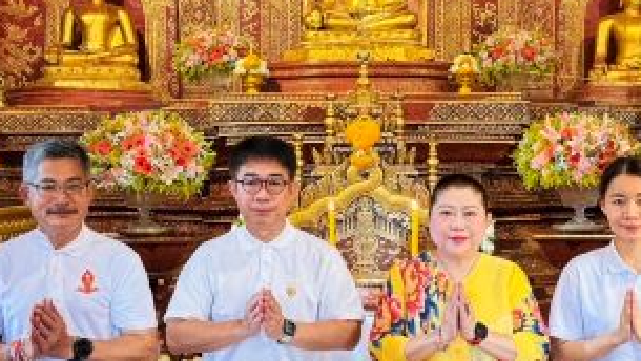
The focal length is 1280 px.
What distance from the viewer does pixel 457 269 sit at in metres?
3.71

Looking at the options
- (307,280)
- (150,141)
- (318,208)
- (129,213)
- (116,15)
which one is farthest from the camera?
(116,15)

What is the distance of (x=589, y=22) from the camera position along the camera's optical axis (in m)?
11.2

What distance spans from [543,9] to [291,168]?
7651mm

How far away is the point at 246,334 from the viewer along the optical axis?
377 cm

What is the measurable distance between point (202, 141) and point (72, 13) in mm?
4077

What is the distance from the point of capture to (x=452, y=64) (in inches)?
382

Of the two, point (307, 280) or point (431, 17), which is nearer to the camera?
point (307, 280)

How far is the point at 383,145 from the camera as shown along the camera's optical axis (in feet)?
25.5

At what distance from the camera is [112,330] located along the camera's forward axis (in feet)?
12.9

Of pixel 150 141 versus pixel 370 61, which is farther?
pixel 370 61

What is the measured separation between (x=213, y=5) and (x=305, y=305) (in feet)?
25.0

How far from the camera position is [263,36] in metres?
11.1

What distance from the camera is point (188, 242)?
21.7 feet

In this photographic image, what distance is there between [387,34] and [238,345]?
6.50 metres

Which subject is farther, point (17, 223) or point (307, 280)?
point (17, 223)

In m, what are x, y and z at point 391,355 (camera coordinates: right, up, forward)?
(0.20, -0.50, 3.64)

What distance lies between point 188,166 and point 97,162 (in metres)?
0.51

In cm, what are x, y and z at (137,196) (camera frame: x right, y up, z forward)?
(-96, -8, 685)

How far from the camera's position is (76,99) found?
31.4 ft

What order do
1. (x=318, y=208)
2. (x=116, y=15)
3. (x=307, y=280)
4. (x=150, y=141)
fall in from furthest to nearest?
(x=116, y=15), (x=150, y=141), (x=318, y=208), (x=307, y=280)

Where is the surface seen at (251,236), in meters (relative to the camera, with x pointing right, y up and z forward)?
(-0.21, -0.17, 3.92)

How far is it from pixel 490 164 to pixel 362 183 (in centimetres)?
322
